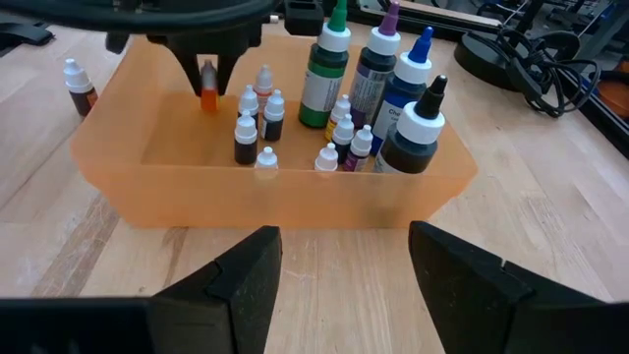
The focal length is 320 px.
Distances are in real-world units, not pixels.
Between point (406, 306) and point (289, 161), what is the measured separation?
0.15 m

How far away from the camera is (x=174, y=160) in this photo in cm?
26.2

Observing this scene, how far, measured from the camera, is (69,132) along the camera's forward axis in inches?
10.38

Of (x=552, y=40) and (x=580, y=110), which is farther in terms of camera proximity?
(x=552, y=40)

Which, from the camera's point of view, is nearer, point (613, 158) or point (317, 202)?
point (317, 202)

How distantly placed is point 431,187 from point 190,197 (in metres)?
0.15

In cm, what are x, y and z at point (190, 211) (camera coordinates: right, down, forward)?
(-8.2, 2.1, 20.7)

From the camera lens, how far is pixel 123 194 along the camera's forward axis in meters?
0.19

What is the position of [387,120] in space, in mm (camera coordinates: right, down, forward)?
(63, -51, 277)

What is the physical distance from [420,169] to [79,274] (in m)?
0.22

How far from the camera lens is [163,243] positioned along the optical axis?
21.1cm

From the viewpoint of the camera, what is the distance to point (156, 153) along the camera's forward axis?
263 mm

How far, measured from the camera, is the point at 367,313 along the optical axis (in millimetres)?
203

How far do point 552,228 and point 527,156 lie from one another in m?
0.10

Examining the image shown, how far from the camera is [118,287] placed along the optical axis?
187mm

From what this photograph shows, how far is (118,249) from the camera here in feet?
0.67

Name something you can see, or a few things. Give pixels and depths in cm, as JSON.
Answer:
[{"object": "orange translucent bin", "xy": [148, 187], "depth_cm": 18.3}, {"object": "tiny orange bottle", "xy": [208, 97], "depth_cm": 29.4}]
